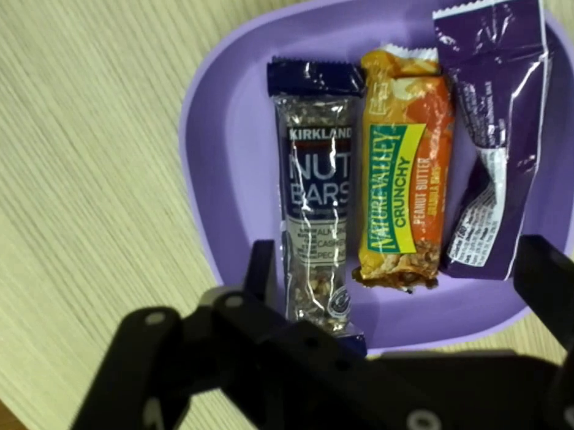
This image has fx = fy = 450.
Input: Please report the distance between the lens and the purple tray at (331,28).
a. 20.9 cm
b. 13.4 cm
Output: a. 20.9 cm
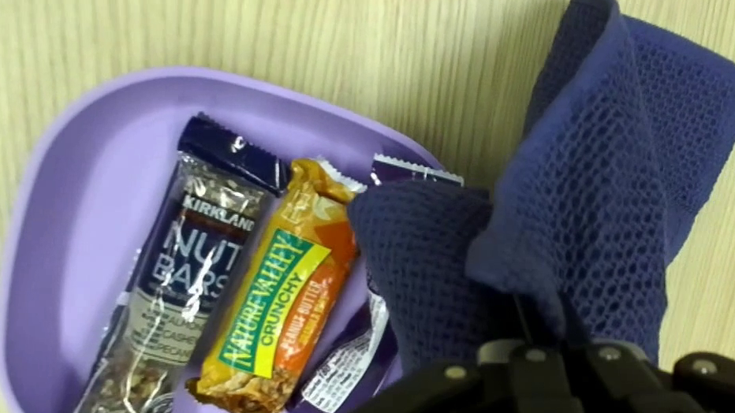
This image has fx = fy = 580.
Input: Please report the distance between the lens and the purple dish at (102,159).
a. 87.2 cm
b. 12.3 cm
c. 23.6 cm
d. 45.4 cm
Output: c. 23.6 cm
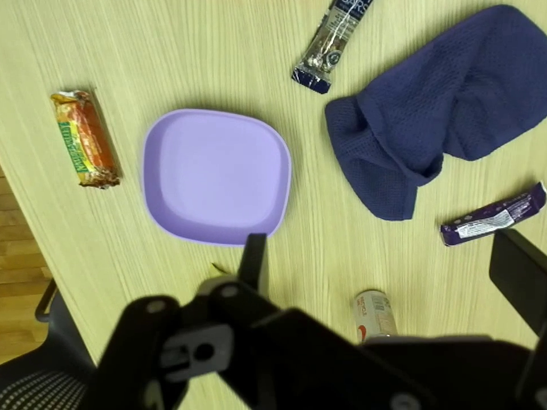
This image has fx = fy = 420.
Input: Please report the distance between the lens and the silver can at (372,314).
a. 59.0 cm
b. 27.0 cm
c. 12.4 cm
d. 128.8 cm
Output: a. 59.0 cm
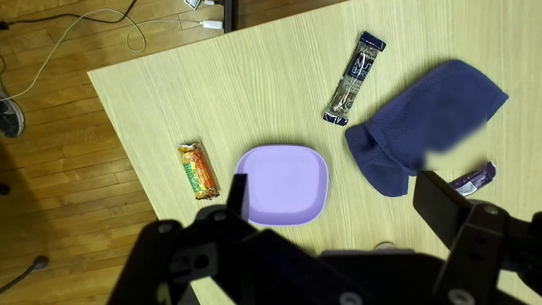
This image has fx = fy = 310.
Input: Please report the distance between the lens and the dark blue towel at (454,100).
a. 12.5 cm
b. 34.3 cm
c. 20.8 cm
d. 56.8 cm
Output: d. 56.8 cm
